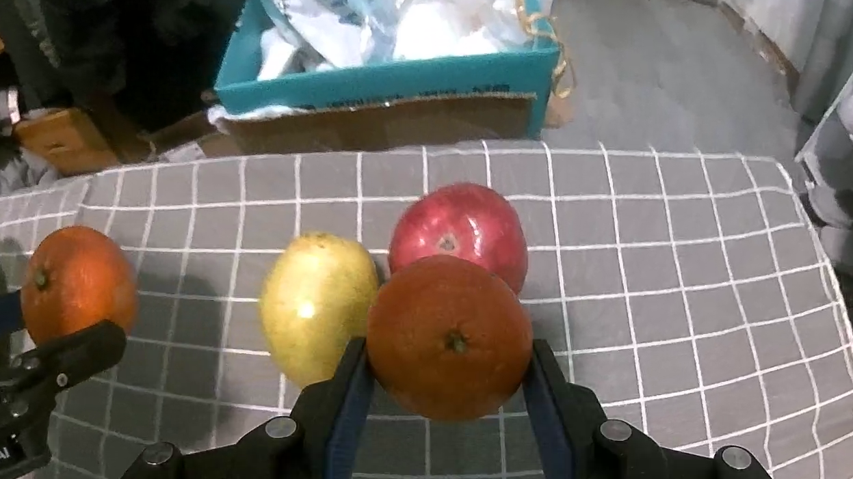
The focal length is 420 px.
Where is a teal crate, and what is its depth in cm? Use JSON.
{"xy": [524, 69], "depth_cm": 38.5}
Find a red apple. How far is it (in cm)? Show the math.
Position in the image: (463, 220)
Opposite edges: (398, 222), (525, 244)
Span in the image = sqrt((525 - 398)^2 + (244 - 222)^2) = 129 px
Physical span: about 6.2 cm
Depth = focal length * physical span / span in the image = 420 * 6.2 / 129 = 20.2 cm
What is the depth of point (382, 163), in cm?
25.6
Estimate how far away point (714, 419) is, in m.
0.194
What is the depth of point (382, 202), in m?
0.254
